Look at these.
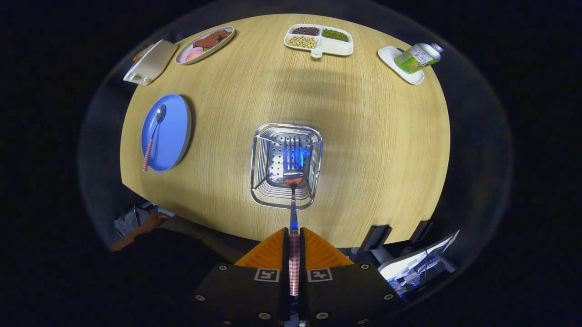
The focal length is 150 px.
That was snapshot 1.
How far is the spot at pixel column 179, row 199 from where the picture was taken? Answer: The spot at pixel column 179, row 199 sits about 286 mm away.
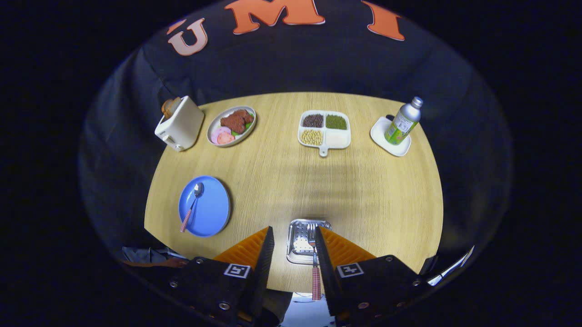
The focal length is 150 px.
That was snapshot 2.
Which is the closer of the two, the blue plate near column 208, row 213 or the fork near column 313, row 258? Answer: The fork is nearer the lens.
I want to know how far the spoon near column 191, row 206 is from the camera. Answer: That's 365 mm.
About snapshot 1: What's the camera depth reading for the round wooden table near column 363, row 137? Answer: Approximately 238 mm.
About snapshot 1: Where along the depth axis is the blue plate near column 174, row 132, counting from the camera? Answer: The depth is 246 mm.
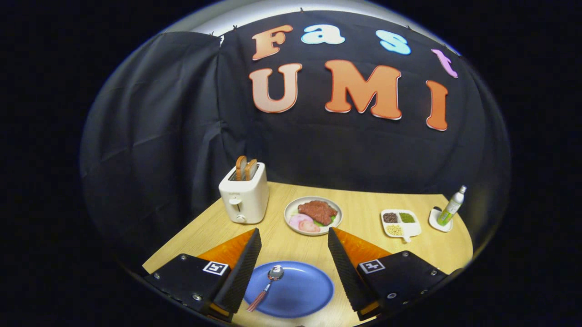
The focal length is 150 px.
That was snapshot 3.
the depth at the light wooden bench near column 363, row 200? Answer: The depth is 584 mm.
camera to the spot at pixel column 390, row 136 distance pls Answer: 574 mm, roughly.
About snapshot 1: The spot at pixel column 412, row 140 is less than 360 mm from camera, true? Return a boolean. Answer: True
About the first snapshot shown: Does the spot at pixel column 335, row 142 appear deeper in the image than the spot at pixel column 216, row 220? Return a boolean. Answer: False
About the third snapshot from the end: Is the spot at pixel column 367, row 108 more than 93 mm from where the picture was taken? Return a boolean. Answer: True
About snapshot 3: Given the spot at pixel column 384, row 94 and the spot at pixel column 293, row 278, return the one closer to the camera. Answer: That's the spot at pixel column 293, row 278.
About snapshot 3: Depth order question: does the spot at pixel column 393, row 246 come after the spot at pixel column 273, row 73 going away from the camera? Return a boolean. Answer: False
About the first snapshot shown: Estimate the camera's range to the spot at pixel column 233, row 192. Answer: Approximately 273 mm.
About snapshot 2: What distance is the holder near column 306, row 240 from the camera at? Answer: 286 mm, roughly.
